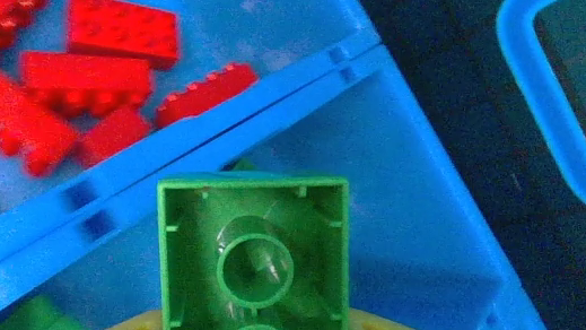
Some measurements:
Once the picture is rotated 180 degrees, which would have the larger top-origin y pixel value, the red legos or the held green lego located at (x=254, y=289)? The red legos
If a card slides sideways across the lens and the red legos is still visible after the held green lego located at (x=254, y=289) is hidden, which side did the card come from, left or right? Right
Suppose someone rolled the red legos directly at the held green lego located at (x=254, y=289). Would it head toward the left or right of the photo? Right
